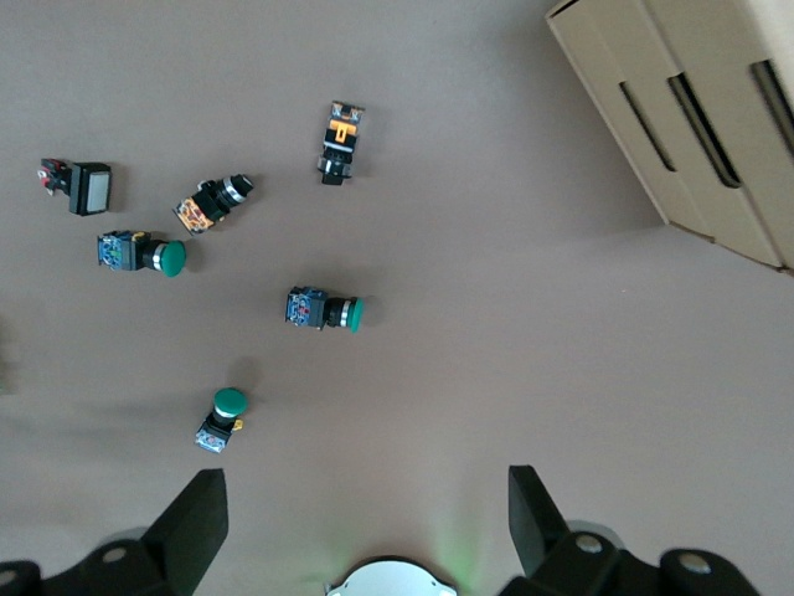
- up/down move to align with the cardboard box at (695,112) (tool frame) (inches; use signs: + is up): 6
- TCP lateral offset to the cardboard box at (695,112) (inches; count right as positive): 8
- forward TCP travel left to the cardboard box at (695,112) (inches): 6
